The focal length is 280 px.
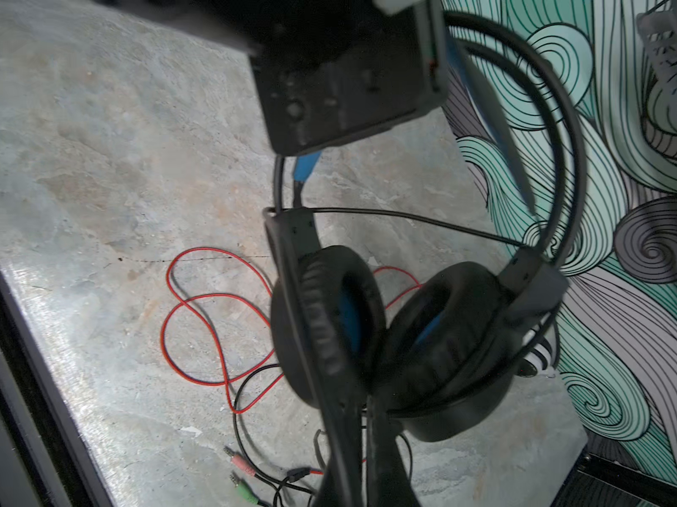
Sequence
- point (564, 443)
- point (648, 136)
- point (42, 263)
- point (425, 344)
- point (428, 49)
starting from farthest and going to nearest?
point (564, 443) → point (648, 136) → point (42, 263) → point (425, 344) → point (428, 49)

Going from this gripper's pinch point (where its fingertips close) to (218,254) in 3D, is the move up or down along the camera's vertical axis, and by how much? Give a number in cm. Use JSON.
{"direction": "up", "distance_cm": 4.9}

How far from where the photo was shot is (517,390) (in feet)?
1.788

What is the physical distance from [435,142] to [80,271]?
592mm

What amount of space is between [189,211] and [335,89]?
1.170 feet

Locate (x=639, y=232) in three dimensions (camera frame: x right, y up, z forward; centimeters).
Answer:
(48.2, 3.2, 41.5)

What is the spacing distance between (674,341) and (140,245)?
805mm

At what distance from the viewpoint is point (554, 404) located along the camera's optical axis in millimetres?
576

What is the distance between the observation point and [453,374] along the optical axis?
0.463 ft

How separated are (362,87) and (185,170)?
38.0cm

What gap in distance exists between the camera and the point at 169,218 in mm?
386

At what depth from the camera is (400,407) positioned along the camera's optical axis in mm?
153

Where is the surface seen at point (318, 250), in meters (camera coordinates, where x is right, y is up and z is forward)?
(-0.012, 0.002, 0.193)

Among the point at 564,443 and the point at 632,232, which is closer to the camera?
the point at 632,232

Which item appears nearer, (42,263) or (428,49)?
(428,49)

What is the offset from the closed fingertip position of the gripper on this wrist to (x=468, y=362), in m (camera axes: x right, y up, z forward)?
(0.058, -0.002, 0.045)

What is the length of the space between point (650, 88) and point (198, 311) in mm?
666

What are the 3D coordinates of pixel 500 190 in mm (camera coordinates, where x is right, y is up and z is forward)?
(349, 126, 582)

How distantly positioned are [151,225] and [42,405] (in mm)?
199

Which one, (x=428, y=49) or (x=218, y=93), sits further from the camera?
(x=218, y=93)

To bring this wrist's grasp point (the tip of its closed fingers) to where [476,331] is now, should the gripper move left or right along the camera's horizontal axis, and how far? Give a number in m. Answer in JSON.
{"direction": "right", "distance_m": 0.065}

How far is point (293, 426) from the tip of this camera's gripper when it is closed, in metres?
0.349

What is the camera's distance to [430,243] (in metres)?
0.530

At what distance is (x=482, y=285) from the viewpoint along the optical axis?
6.18 inches

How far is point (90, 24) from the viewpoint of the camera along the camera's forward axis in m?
0.392

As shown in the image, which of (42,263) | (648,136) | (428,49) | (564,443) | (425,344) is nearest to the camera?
(428,49)

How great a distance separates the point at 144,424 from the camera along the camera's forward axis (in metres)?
0.342
